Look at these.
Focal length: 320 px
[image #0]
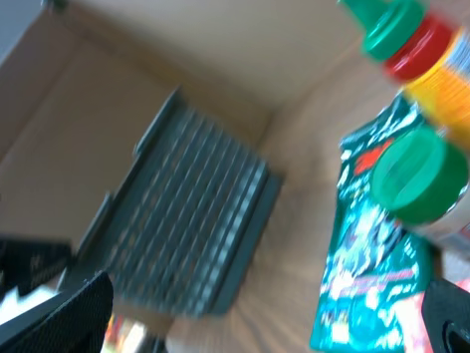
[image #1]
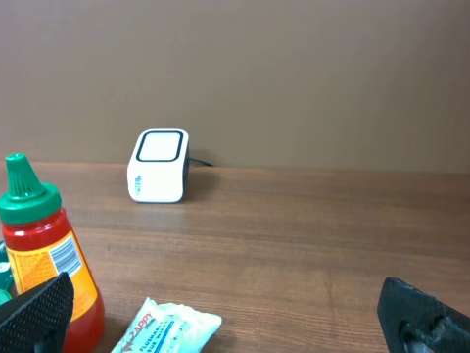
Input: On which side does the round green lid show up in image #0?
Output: Right
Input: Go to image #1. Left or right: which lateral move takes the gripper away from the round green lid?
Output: Right
